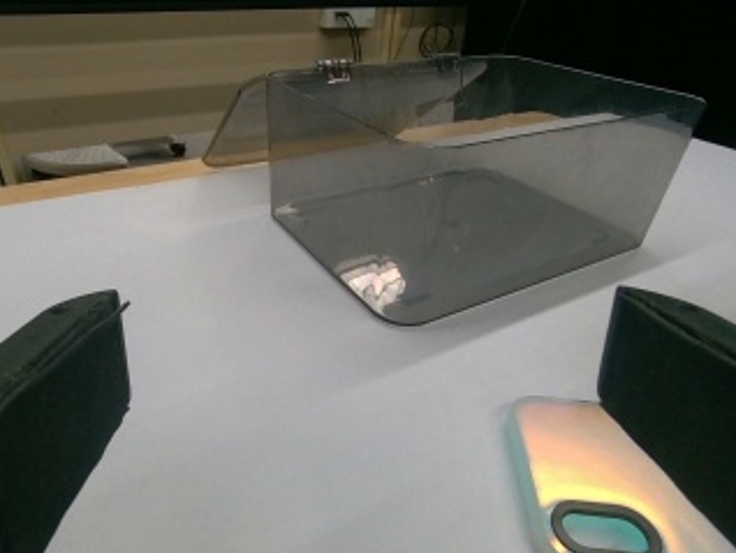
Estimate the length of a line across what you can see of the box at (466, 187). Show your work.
Actual span ≈ 25.4 cm
Endpoints: (270, 198), (670, 176)
Span in pixels = √((670 − 270)² + (198 − 176)²) = 401 px
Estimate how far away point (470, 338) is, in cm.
25.7
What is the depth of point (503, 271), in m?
0.274
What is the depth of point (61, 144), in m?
1.321
